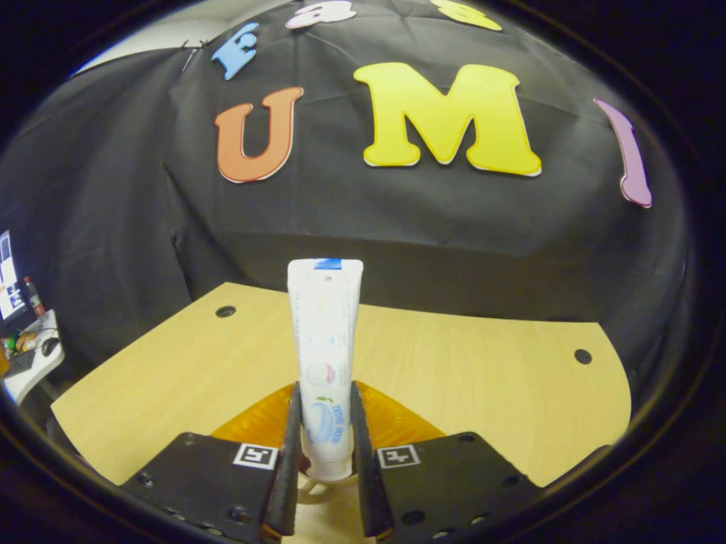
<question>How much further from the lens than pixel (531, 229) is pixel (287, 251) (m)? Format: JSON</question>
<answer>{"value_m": 0.189}</answer>
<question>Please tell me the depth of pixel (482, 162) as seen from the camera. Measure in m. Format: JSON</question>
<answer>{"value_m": 0.370}</answer>
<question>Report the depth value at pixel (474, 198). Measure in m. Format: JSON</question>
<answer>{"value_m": 0.404}</answer>
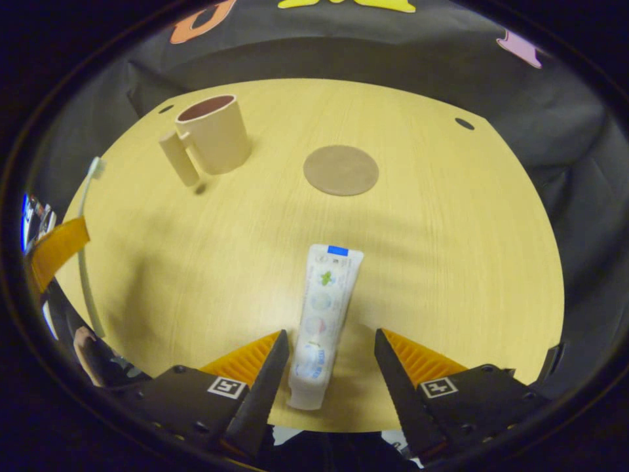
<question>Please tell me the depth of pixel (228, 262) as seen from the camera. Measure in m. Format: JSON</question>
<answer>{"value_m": 0.191}</answer>
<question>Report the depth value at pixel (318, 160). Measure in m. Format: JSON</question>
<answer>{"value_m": 0.253}</answer>
